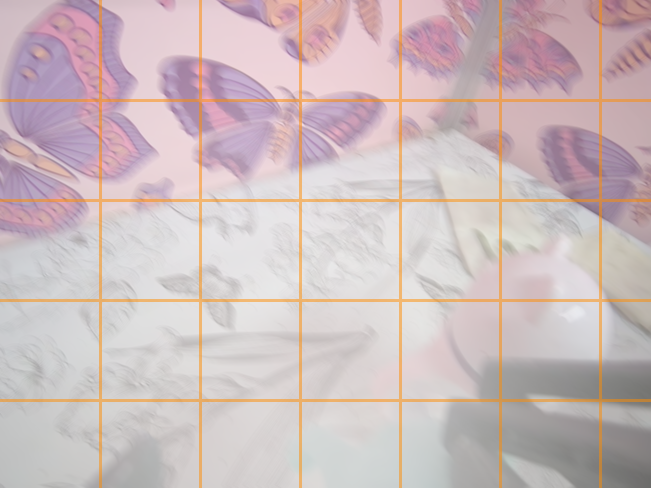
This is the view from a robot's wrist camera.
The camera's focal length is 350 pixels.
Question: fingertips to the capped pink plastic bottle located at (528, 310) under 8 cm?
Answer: no

